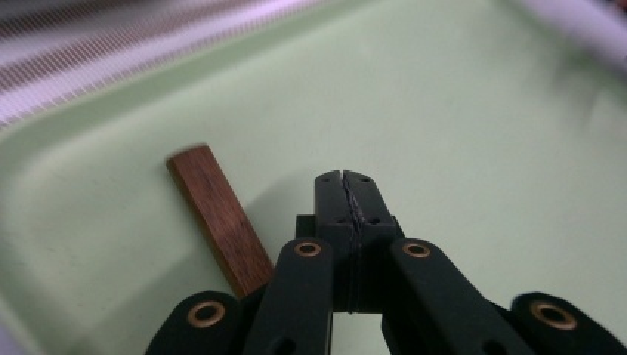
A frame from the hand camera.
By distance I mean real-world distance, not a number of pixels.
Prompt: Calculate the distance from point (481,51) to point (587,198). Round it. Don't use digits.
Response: thirteen centimetres

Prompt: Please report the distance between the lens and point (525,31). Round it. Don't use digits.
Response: twenty-eight centimetres

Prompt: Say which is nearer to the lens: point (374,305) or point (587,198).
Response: point (374,305)

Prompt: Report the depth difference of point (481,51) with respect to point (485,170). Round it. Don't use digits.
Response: six centimetres

